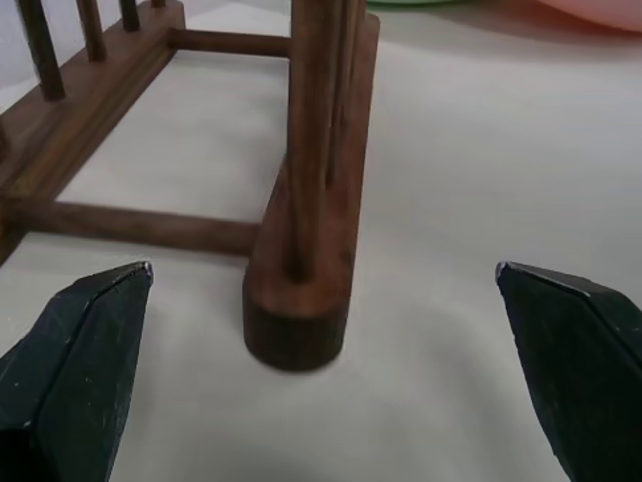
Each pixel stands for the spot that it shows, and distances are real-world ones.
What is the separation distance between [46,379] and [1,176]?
0.388ft

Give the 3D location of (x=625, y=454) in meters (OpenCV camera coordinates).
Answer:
(0.039, 0.028, 0.069)

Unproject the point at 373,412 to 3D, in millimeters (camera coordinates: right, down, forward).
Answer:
(12, 39, 118)

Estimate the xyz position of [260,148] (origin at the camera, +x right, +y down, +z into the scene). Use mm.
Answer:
(-24, -36, 206)

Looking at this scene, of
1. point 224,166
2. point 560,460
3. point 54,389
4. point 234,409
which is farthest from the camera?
point 224,166

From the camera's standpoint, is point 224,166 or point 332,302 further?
point 224,166

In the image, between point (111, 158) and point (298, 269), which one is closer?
point (298, 269)

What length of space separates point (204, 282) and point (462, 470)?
8.2 cm

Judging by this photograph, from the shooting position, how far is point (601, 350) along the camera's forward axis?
0.07 m

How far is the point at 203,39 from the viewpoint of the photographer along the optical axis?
0.27m

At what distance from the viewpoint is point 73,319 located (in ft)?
0.23

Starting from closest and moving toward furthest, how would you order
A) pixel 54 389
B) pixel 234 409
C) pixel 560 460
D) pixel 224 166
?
pixel 54 389 < pixel 560 460 < pixel 234 409 < pixel 224 166

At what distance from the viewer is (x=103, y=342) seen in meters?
0.07

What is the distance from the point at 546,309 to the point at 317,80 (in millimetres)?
56

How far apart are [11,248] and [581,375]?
154 mm

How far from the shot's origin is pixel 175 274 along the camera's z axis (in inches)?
5.85

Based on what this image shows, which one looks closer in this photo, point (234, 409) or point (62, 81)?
point (234, 409)

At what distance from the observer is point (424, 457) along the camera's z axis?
0.361 feet

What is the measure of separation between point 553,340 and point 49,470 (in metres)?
0.08

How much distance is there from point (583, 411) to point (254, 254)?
8.1 cm

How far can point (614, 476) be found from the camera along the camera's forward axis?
71 millimetres

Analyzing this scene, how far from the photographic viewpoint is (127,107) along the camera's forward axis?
0.23 meters

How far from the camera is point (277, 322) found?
121 millimetres
